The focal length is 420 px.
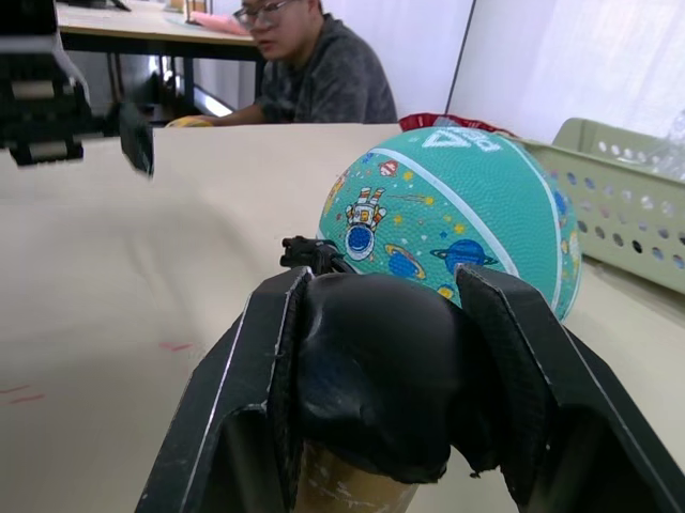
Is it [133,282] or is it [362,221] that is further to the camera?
[133,282]

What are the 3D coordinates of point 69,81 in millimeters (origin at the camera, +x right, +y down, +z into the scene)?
(-166, -104, 248)

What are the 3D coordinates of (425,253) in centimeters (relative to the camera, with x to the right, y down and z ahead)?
(4.3, 0.0, 21.7)

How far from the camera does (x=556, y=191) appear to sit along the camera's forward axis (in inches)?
9.44

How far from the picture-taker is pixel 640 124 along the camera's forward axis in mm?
691

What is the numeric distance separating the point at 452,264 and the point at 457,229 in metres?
0.018

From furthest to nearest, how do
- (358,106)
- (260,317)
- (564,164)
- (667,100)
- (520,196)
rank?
(358,106), (667,100), (564,164), (520,196), (260,317)

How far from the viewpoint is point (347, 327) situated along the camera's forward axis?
71mm

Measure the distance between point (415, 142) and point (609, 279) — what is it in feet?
1.110

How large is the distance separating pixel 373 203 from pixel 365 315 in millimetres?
167

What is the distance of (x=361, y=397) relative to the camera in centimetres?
6.3

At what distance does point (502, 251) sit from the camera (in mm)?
211

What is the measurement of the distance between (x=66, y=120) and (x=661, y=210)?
0.516 meters

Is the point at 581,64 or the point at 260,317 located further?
the point at 581,64

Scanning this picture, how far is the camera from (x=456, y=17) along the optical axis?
3.438 feet

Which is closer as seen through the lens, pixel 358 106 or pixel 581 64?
pixel 581 64

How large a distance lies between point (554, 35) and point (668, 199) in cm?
55.8

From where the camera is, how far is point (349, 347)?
68 millimetres

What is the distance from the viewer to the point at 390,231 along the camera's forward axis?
22.5 cm

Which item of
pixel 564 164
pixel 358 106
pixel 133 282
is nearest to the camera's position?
pixel 133 282

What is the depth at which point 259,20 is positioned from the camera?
3.533 feet

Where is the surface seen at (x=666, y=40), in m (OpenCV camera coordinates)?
(0.518, -0.340, 0.650)
